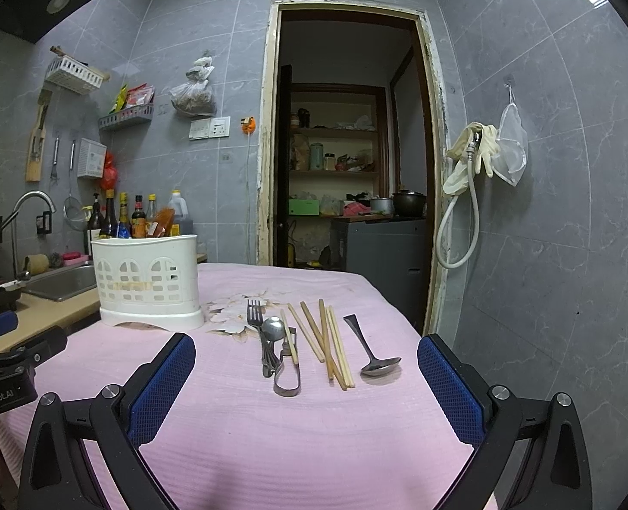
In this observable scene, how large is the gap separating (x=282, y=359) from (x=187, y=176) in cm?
91.1

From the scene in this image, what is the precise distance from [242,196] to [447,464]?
38.54 inches

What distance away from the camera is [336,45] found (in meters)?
1.650

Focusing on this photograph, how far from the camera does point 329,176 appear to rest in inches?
88.24

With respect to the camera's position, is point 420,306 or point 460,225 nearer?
point 460,225

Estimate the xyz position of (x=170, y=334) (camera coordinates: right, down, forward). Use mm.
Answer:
(-191, 106, 308)

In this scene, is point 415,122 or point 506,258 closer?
point 506,258

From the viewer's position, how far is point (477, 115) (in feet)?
2.644

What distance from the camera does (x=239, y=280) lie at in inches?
23.25

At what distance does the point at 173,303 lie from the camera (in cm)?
32.2

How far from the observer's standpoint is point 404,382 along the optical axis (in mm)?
226

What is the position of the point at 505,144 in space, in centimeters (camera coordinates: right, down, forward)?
(56.6, -32.6, 57.9)

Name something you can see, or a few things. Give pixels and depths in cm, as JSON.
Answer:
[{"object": "larger spoon", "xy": [375, 363], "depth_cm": 25.4}, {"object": "white slotted utensil holder", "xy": [149, 283], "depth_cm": 30.7}, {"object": "open doorway", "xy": [345, 164], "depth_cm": 220.3}, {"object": "fork", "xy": [256, 317], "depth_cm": 39.0}, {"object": "pink tablecloth", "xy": [264, 436], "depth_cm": 15.6}, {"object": "metal peeler", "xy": [287, 369], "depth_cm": 25.5}]

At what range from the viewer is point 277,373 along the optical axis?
24.4cm

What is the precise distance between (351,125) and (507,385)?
7.353ft

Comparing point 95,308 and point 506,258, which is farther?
point 506,258

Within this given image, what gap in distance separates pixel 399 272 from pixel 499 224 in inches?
27.20

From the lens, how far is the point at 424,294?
3.636 feet
